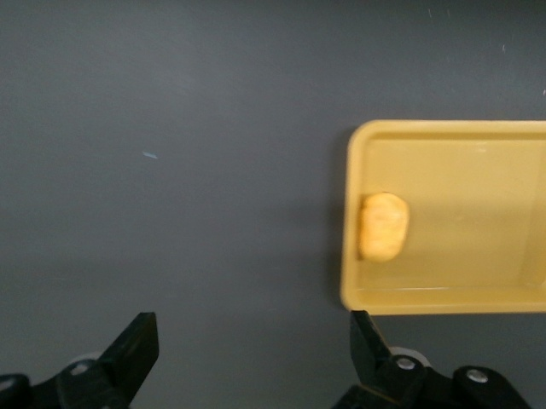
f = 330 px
- wrist cam up-down from the gripper axis to the tray at (461, 163): 98 millimetres up
- camera-to-tray at (461, 163) distance: 431 millimetres
- side offset from the fingertips to the tray at (461, 163): 253 millimetres to the right
